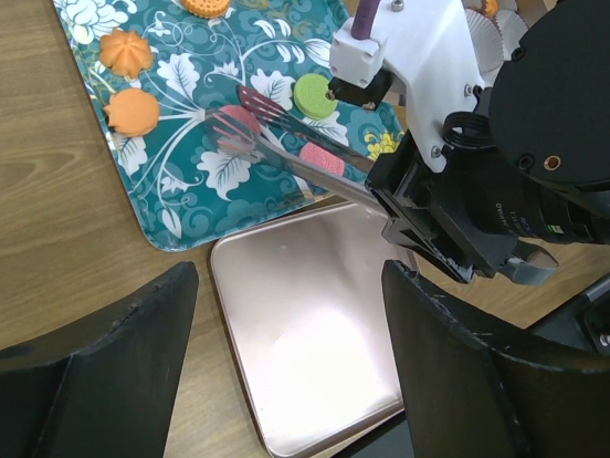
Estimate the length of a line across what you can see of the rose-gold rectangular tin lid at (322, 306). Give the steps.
Actual size ≈ 18.9 cm
Opposite edges: (297, 216), (357, 431)
Size in the image = sqrt((357 - 297)^2 + (431 - 216)^2) = 223 px
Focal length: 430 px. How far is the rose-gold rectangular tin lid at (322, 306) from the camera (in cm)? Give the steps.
Depth = focal length * actual size / size in the image = 430 * 18.9 / 223 = 36.4 cm
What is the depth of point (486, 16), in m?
0.501
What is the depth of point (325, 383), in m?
0.359
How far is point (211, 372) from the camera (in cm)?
32.9
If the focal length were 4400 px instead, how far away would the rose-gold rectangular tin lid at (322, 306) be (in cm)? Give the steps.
Depth = focal length * actual size / size in the image = 4400 * 18.9 / 223 = 372.9 cm
